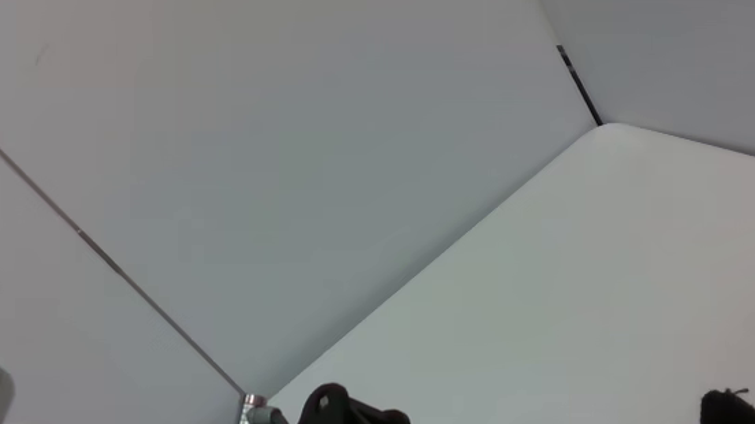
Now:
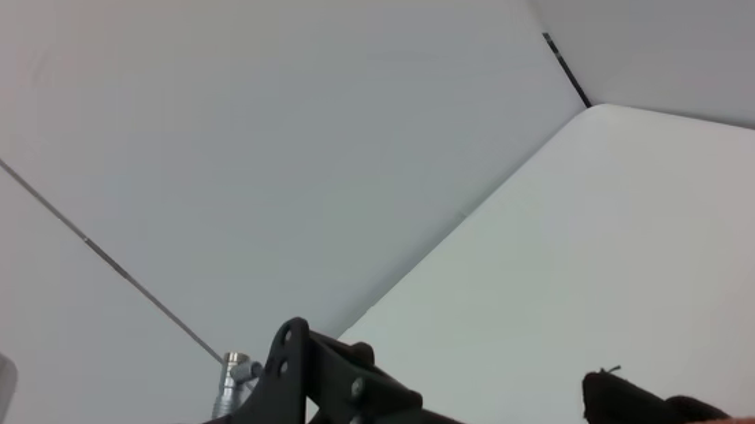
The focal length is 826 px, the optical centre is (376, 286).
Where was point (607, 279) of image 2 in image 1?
[612, 304]
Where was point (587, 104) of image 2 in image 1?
[598, 122]
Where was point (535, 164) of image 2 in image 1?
[542, 180]
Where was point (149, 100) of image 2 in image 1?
[153, 93]
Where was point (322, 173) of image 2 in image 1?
[325, 176]
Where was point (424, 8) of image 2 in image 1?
[439, 15]
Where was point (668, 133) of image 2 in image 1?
[680, 156]
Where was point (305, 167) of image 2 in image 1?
[309, 170]
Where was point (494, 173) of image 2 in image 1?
[500, 185]
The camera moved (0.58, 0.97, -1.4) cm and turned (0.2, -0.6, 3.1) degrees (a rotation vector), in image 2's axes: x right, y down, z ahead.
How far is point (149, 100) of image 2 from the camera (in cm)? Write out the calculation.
Same point in image 1: (153, 93)
Lens distortion: small
With the camera's turn undone = (153, 93) rotated by (-0.2, 0.6, -3.1) degrees = (152, 109)
Disparity in y = 109 - 100 = 9 px, too small to triangulate
Depth by eye ≈ 65.3 cm
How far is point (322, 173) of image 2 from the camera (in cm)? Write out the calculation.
Same point in image 1: (325, 176)
Lens distortion: small
With the camera's turn undone = (325, 176) rotated by (-0.2, 0.6, -3.1) degrees = (328, 182)
Disparity in y = 182 - 173 = 9 px, too small to triangulate
Depth by eye ≈ 72.6 cm
